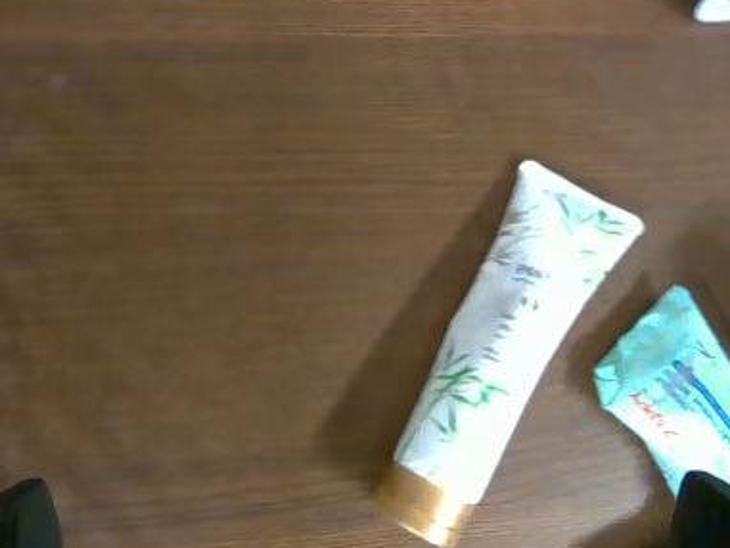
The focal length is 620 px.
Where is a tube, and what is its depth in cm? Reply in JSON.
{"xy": [566, 234], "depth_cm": 34.6}
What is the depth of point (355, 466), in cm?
35.0
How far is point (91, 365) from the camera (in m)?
0.34
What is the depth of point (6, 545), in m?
0.08
